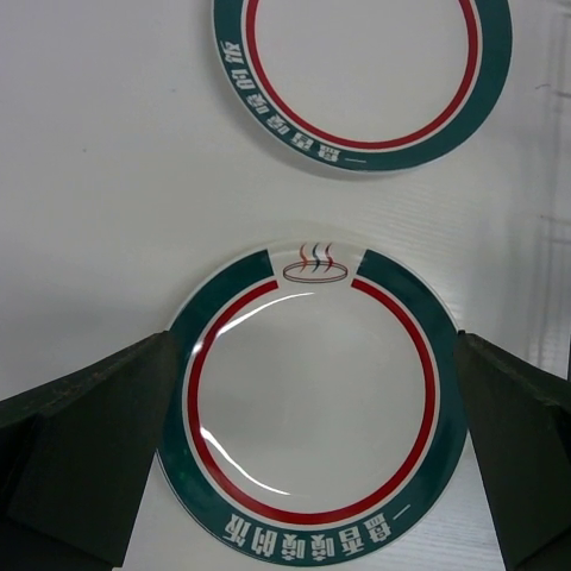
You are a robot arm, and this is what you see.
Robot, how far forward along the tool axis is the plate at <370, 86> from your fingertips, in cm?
22.3 cm

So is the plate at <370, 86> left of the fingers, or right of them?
Right

